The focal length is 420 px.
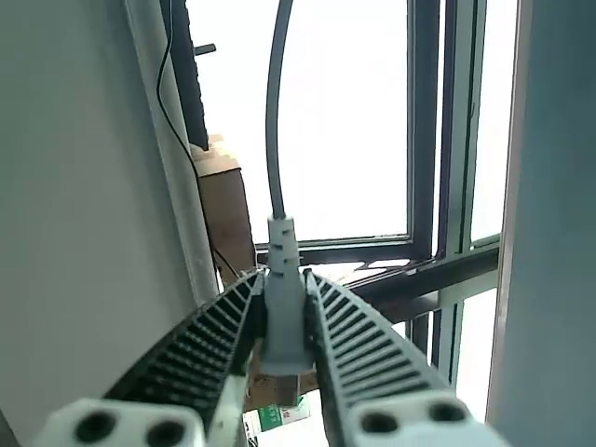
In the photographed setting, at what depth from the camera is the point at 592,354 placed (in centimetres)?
47.0

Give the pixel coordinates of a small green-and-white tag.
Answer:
(280, 415)

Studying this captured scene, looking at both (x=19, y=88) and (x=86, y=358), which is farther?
(x=86, y=358)

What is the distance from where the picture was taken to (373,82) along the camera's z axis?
0.863 m

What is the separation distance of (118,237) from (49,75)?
171mm

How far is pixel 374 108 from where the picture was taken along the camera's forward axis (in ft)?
2.914

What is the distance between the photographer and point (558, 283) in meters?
0.472

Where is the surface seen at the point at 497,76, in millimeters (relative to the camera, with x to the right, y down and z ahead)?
(388, -288, 823)

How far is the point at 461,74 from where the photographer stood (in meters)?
0.734

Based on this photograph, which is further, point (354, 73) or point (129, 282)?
point (354, 73)

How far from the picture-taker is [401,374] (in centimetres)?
8.8

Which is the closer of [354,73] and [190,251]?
[190,251]

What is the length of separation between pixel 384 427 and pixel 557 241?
0.464 metres

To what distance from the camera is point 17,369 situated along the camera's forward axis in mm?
479

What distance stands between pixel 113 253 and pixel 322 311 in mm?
415

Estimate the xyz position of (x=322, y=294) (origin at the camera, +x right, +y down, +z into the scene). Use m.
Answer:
(0.007, 0.020, 0.117)

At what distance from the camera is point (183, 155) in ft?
1.398

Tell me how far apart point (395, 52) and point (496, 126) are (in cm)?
25.9
